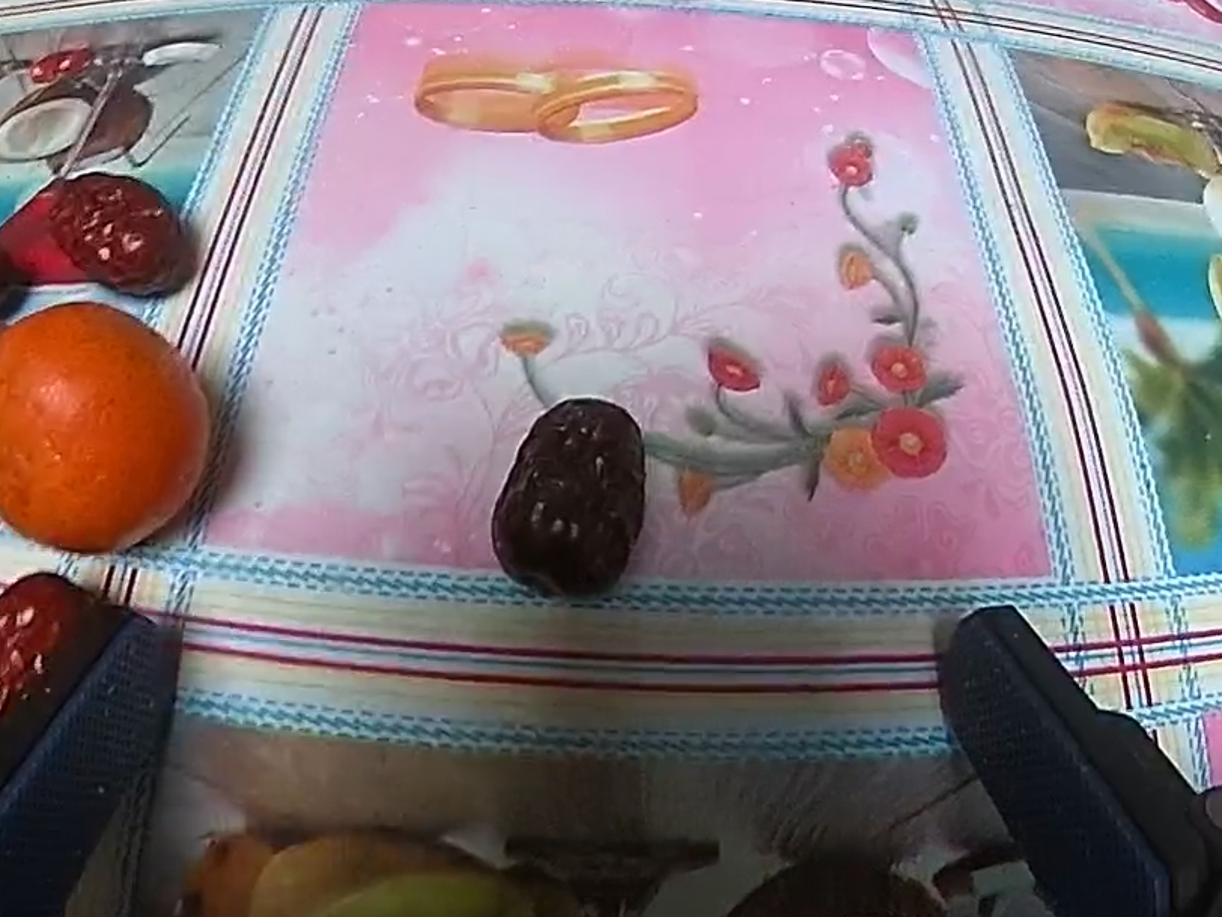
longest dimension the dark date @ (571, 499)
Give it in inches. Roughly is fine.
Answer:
1 inch
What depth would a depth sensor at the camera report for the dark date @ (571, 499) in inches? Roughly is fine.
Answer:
4 inches
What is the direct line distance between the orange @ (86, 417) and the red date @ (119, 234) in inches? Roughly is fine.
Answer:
2 inches
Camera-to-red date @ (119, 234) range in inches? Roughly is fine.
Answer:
5 inches
